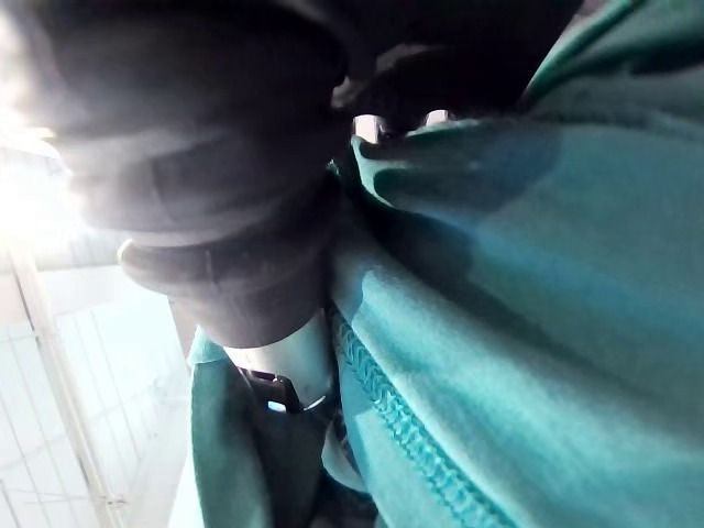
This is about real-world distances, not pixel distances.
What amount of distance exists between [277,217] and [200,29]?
0.108 feet

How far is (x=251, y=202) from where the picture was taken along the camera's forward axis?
65mm

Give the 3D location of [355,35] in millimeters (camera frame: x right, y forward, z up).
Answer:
(2, 65, 47)

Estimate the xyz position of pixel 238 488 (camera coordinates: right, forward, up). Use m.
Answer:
(-0.032, 0.103, -0.065)

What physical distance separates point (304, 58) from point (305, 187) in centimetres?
2.3

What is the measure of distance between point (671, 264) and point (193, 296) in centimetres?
8.7

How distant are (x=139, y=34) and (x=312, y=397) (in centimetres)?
8.7

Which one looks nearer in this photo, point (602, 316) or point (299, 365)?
point (602, 316)

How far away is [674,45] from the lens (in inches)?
2.48

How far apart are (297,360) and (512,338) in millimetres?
50

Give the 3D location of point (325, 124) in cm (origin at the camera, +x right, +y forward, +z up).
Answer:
(-0.4, 6.9, 3.1)

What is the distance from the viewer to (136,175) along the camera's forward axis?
5.8cm

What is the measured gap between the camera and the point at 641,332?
2.04 inches

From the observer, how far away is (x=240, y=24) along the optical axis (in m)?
0.052

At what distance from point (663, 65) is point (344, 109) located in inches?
2.57

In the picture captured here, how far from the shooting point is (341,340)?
77mm

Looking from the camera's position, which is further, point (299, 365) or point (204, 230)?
point (299, 365)

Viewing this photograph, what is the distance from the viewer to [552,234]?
0.200 feet

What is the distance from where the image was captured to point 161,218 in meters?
0.062

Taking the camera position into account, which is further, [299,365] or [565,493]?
[299,365]

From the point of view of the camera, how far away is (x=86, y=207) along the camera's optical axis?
6.2 cm
